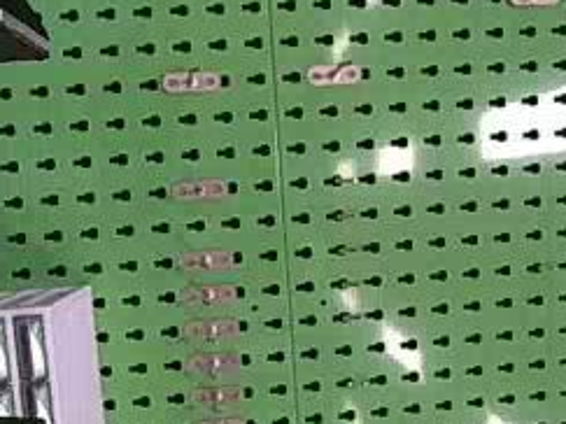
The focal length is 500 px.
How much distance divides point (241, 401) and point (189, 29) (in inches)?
21.08

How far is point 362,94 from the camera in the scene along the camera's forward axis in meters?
0.72

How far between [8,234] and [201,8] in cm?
41.3

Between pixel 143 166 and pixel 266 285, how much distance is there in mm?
242

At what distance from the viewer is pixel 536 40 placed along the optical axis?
737mm

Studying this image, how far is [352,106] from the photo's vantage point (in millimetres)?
725

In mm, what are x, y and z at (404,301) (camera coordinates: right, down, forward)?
(179, 133, 738)

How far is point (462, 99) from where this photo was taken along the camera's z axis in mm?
734

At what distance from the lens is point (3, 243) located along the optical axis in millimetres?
699

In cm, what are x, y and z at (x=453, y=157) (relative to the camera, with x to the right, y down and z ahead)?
(24.7, -7.9, 73.6)

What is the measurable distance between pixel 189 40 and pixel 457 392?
645mm

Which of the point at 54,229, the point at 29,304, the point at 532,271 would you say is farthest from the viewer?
the point at 532,271

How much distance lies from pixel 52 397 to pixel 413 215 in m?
0.53

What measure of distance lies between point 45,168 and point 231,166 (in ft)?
0.86

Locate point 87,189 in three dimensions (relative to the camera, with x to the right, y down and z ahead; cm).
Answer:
(-27.3, -3.0, 70.3)

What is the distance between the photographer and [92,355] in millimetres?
688

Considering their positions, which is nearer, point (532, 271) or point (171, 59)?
point (171, 59)

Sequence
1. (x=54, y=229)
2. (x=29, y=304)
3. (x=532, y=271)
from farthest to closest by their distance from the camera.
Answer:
(x=532, y=271), (x=54, y=229), (x=29, y=304)

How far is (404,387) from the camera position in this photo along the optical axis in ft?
2.43

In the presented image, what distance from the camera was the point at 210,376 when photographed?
2.370ft

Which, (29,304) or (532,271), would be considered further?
(532,271)

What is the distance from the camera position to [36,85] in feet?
2.29
